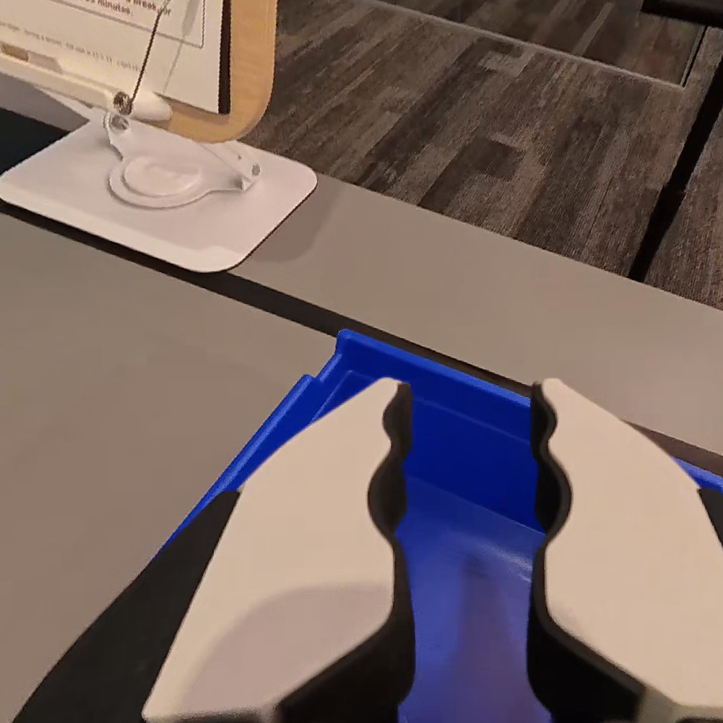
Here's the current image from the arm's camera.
From the camera, how far is the surface at column 306, row 47?

Approx. 2.477 m

Estimate depth: the surface at column 706, row 129.

Approx. 0.715 m

Measure how much further back the surface at column 583, row 169 is relative to the surface at column 595, row 258.

Approx. 0.306 m

